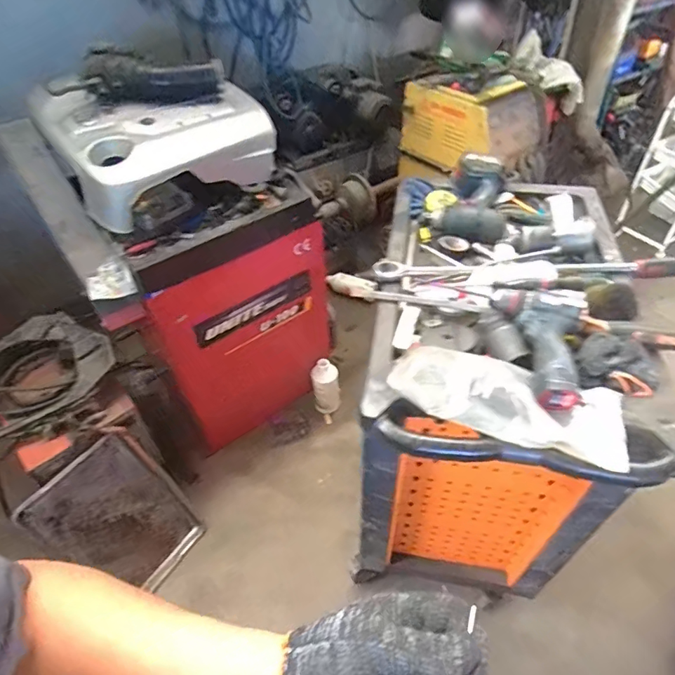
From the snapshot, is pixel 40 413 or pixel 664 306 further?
pixel 664 306

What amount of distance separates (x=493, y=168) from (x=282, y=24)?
151.7 cm

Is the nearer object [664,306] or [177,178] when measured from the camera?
[177,178]

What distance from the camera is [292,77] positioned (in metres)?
2.08

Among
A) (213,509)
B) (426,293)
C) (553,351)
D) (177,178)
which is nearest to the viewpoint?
(553,351)

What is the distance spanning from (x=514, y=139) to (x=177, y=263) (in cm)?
147.0

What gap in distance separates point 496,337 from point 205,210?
2.789 feet

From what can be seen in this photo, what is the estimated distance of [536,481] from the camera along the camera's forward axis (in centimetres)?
91.0

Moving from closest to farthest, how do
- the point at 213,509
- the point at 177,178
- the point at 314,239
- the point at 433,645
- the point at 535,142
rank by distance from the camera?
the point at 433,645 < the point at 177,178 < the point at 314,239 < the point at 213,509 < the point at 535,142

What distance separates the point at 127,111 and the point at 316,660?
4.040 ft

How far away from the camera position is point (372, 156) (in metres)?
2.49

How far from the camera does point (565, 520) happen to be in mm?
942

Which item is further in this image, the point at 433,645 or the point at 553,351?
the point at 553,351

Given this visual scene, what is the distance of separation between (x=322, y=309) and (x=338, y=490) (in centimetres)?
65.9

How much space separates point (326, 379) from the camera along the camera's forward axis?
1732 millimetres

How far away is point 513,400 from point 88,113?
130.1cm

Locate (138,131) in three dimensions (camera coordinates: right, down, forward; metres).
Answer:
(-0.495, -0.512, 1.172)

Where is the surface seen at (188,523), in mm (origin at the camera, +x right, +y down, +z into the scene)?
(-484, 605, 1530)

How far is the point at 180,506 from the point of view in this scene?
4.965ft

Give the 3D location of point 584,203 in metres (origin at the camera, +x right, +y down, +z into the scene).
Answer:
(0.577, -0.314, 1.101)

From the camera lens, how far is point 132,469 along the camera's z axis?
139.4 cm

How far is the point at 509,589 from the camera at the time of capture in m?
1.22

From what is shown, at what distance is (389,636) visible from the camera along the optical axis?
0.29 meters
